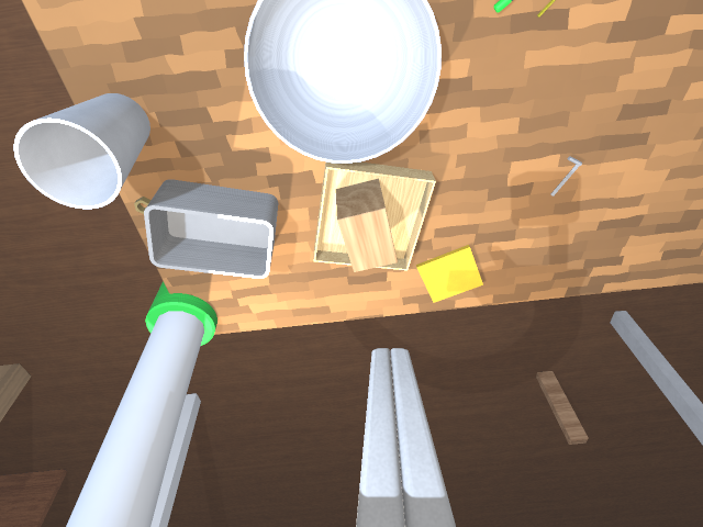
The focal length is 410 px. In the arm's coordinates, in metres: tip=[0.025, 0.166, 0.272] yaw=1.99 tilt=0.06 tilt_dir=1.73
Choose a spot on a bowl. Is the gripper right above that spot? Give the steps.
Bowl: pixel (343, 73)
Spot straight below the gripper: (343, 66)
Gap right in the picture ≈ 0.000 m
Gap up in the picture ≈ -0.005 m
Picture right, in the arm's axes = (cos(yaw), sin(yaw)) = (cos(1.99), sin(1.99)) = (-0.407, 0.913)
Picture up, in the arm's axes = (-sin(yaw), cos(yaw)) = (-0.913, -0.407)
Move = gap right × picture right + gap up × picture up = 0.000 × (-0.407, 0.913) + (-0.005) × (-0.913, -0.407) = (0.005, 0.002) m
New position = tip + move = (0.025, 0.166) + (0.005, 0.002) = (0.030, 0.168) m
Distance to move = √(0.005² + 0.002²) = 0.005 m
Lined up (within 0.02 m)? 0.005 < 0.02, so yes
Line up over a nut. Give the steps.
Nut: pixel (140, 206)
Spot straight below the gripper: (343, 66)
Gap right in the picture ≈ -0.229 m
Gap up in the picture ≈ -0.141 m
Picture right, in the arm's axes = (cos(yaw), sin(yaw)) = (cos(1.99), sin(1.99)) = (-0.407, 0.913)
Picture up, in the arm's axes = (-sin(yaw), cos(yaw)) = (-0.913, -0.407)
Move = gap right × picture right + gap up × picture up = -0.229 × (-0.407, 0.913) + (-0.141) × (-0.913, -0.407) = (0.222, -0.152) m
New position = tip + move = (0.025, 0.166) + (0.222, -0.152) = (0.247, 0.014) m
Distance to move = √(0.222² + (-0.152)²) = 0.269 m
Lined up before the move (within 0.02 m)? 0.269 ≥ 0.02, so no
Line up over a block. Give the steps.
Block: pixel (365, 225)
Spot straight below the gripper: (343, 66)
Gap right in the picture ≈ 0.017 m
Gap up in the picture ≈ -0.134 m
Picture right, in the arm's axes = (cos(yaw), sin(yaw)) = (cos(1.99), sin(1.99)) = (-0.407, 0.913)
Picture up, in the arm's axes = (-sin(yaw), cos(yaw)) = (-0.913, -0.407)
Move = gap right × picture right + gap up × picture up = 0.017 × (-0.407, 0.913) + (-0.134) × (-0.913, -0.407) = (0.115, 0.070) m
New position = tip + move = (0.025, 0.166) + (0.115, 0.070) = (0.140, 0.236) m
Distance to move = √(0.115² + 0.070²) = 0.135 m
Lined up before the move (within 0.02 m)? 0.135 ≥ 0.02, so no
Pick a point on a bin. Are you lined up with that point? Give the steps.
Bin: pixel (209, 234)
Spot straight below the gripper: (343, 66)
Gap right in the picture ≈ -0.162 m
Gap up in the picture ≈ -0.181 m
Picture right, in the arm's axes = (cos(yaw), sin(yaw)) = (cos(1.99), sin(1.99)) = (-0.407, 0.913)
Picture up, in the arm's axes = (-sin(yaw), cos(yaw)) = (-0.913, -0.407)
Move = gap right × picture right + gap up × picture up = -0.162 × (-0.407, 0.913) + (-0.181) × (-0.913, -0.407) = (0.231, -0.074) m
New position = tip + move = (0.025, 0.166) + (0.231, -0.074) = (0.256, 0.092) m
Distance to move = √(0.231² + (-0.074)²) = 0.243 m
Lined up (within 0.02 m)? 0.243 ≥ 0.02, so no
